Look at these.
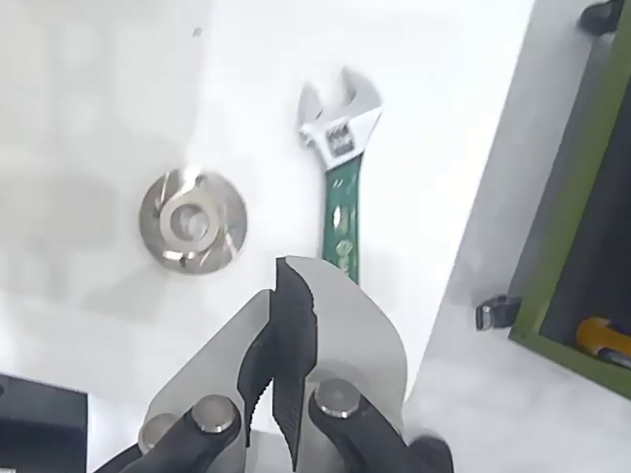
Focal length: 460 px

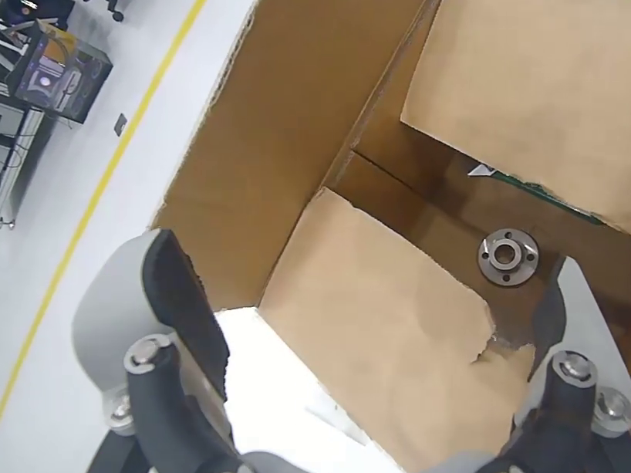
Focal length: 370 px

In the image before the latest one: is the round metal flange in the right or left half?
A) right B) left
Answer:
B
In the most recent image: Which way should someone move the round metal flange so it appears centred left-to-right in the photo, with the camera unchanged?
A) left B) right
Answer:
A
